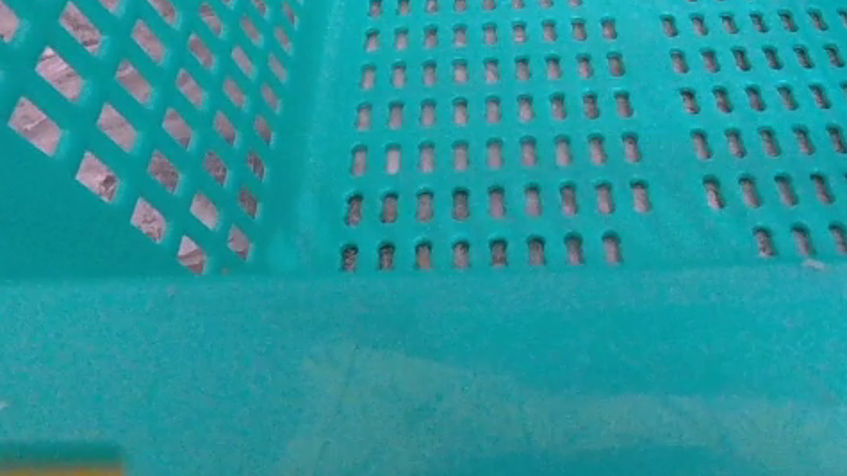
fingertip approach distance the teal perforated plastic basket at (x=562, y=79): 12.2 cm
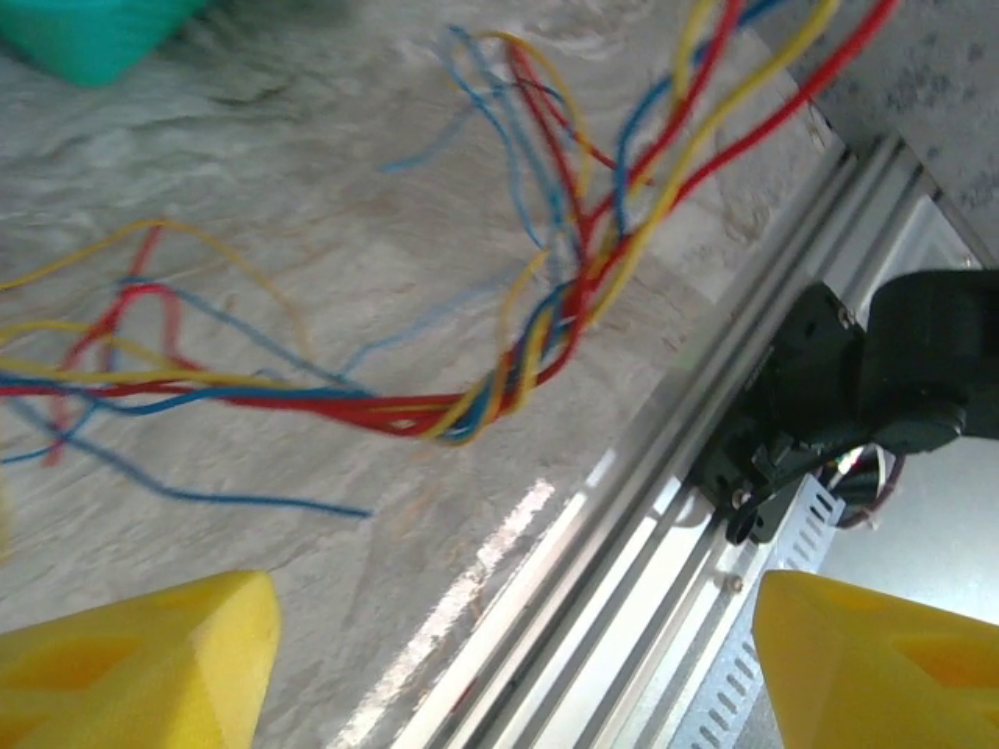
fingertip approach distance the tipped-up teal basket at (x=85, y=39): 20.3 cm
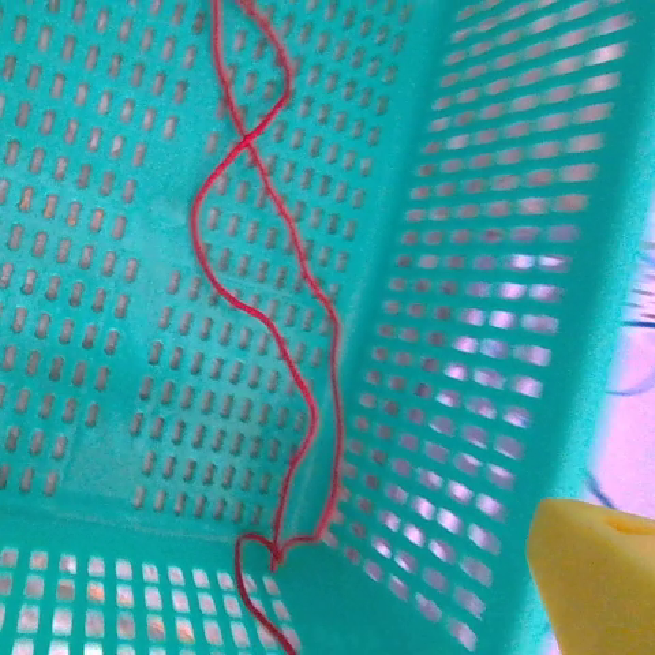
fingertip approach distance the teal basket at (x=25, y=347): 11.3 cm
